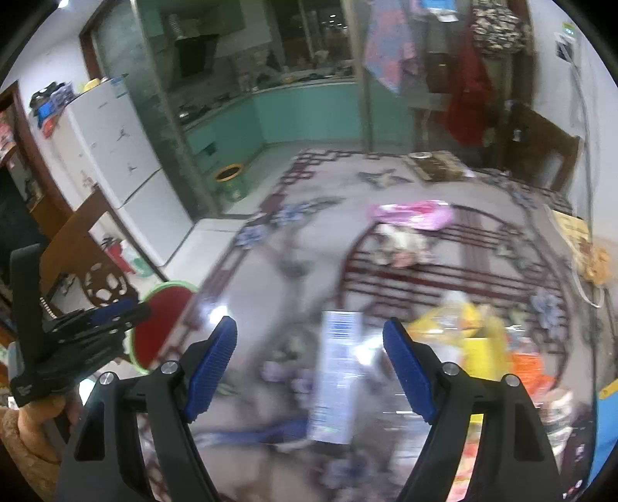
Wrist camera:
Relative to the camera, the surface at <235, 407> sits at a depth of 25.3 centimeters.
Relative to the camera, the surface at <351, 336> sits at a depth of 24.7 centimeters.
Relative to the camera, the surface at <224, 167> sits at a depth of 212.7 centimeters.
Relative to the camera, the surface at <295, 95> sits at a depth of 210.9 centimeters.
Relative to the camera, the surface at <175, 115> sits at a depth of 122.2 centimeters.
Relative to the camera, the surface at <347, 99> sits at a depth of 199.0 centimeters.
